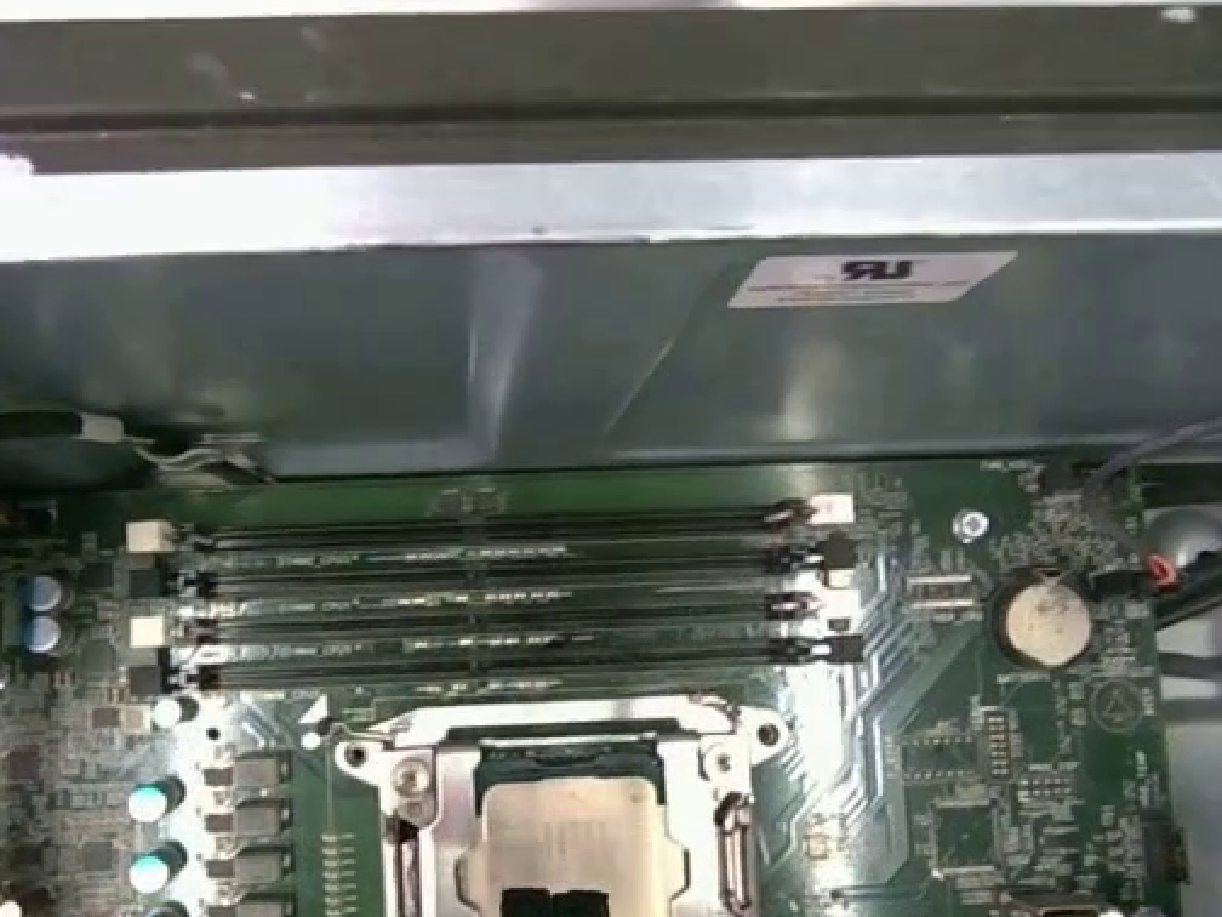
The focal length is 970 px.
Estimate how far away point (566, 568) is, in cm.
22.0
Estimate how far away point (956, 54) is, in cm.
7.6
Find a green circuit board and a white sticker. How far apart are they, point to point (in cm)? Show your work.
Green circuit board: at (961, 782), depth ≈ 22.2 cm
White sticker: at (927, 277), depth ≈ 11.5 cm
Gap in the image plane ≈ 10.3 cm
Depth gap = 22.2 - 11.5 = 10.7 cm
Straight-line distance = √(gap in the image plane² + depth gap²) = √(10.3² + 10.7²) = 14.9 cm
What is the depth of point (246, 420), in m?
0.18
